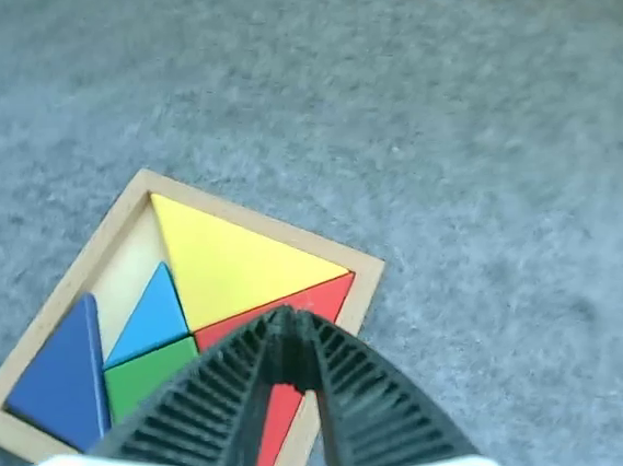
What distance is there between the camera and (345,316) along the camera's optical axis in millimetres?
197

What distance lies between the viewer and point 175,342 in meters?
0.193

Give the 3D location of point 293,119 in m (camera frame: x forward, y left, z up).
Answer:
(0.252, 0.009, 0.058)

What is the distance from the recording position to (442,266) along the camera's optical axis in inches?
8.46

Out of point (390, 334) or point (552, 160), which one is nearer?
point (390, 334)

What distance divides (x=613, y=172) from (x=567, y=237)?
4.7 centimetres

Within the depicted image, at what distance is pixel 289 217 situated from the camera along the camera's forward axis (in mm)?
227

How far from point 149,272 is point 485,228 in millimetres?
150

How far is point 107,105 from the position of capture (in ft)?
0.845

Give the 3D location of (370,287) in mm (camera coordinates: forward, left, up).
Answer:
(203, -24, -22)

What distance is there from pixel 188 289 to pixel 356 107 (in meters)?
0.126

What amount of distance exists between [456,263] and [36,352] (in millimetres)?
173

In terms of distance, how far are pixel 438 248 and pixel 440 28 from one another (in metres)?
0.139

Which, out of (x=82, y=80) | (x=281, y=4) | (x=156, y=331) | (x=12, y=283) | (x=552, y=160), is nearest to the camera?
(x=156, y=331)

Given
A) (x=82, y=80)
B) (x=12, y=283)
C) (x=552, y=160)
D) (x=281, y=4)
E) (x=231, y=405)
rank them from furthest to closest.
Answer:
(x=281, y=4) > (x=82, y=80) > (x=552, y=160) > (x=12, y=283) > (x=231, y=405)

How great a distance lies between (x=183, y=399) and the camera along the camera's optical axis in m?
0.092

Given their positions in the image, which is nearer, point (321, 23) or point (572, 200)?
point (572, 200)

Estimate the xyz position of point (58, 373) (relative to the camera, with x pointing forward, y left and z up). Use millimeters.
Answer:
(189, 95, -53)

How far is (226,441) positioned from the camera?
0.277 ft

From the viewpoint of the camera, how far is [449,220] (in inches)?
8.85

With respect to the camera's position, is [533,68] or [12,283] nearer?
[12,283]

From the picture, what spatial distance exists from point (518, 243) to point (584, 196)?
43mm

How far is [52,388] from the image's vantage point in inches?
7.37
